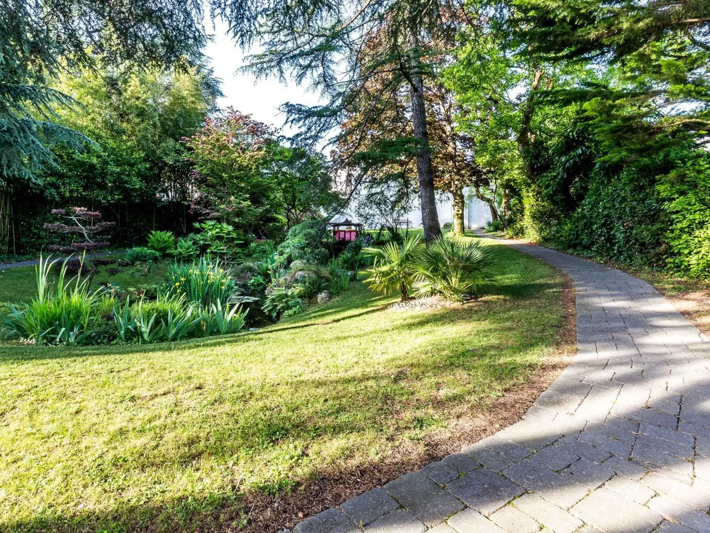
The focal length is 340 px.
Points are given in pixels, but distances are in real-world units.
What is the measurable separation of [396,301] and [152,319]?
3329 millimetres

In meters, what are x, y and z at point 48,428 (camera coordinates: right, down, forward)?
(-1.65, 0.87, 1.86)

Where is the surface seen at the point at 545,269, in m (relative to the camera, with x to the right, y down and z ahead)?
(3.83, 0.05, 6.83)

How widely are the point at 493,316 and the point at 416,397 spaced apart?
2251 mm

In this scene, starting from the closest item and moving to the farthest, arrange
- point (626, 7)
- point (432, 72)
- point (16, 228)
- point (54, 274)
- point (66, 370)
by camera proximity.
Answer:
point (66, 370), point (626, 7), point (432, 72), point (54, 274), point (16, 228)

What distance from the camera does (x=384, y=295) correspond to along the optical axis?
604 cm

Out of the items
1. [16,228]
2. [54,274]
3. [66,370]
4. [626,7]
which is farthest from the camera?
[16,228]

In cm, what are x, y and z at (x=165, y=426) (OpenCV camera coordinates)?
(-106, 90, 192)

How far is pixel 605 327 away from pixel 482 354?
1619mm

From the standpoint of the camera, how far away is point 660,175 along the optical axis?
5.53 m

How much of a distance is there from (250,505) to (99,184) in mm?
11730

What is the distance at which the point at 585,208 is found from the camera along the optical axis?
825 cm

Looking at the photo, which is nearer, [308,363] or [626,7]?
[308,363]

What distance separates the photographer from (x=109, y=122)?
11.7 metres

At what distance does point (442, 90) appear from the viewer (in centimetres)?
1227

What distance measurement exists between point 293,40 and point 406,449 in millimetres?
4983

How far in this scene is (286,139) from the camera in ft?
19.1

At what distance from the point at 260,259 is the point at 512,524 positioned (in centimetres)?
914

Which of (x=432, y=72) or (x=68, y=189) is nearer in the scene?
(x=432, y=72)

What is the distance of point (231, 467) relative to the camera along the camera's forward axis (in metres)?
1.62

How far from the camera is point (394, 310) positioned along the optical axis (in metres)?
4.95

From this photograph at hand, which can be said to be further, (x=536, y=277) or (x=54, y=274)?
(x=54, y=274)

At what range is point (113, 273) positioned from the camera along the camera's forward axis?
7647mm
